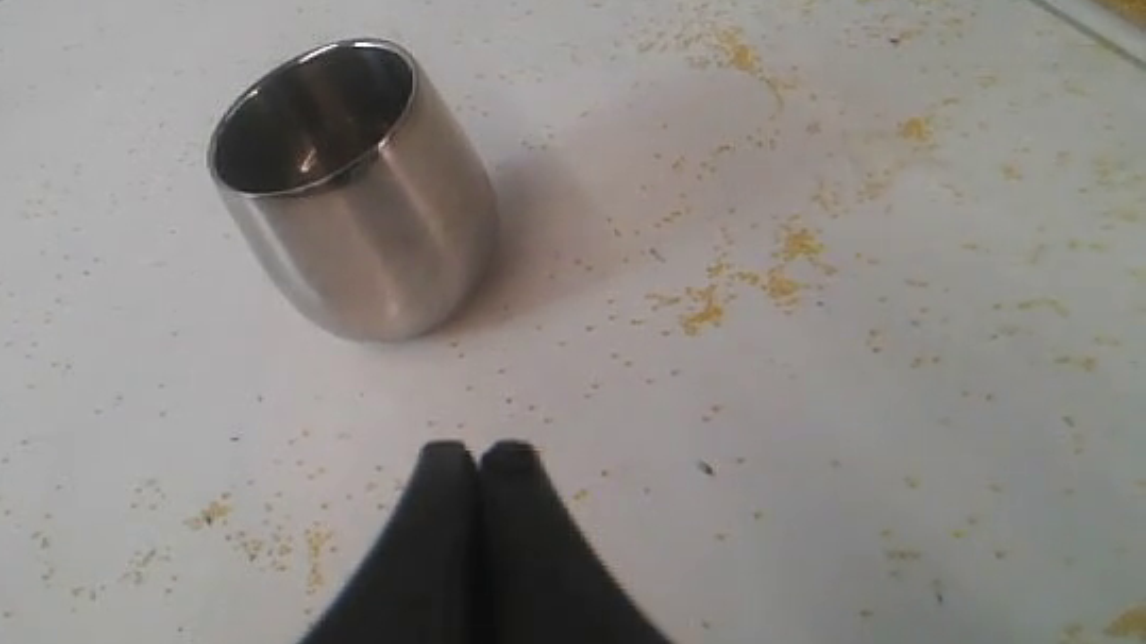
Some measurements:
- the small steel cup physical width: 69mm
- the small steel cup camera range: 276mm
